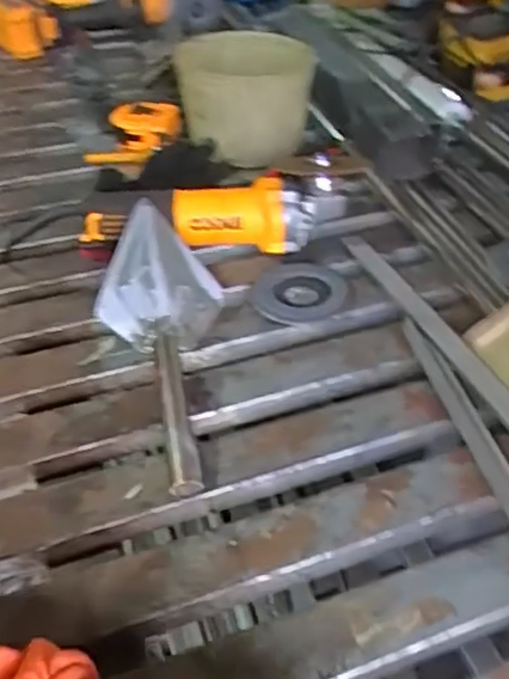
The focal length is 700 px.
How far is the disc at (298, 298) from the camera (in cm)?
67.5
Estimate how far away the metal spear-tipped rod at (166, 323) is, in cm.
58.4
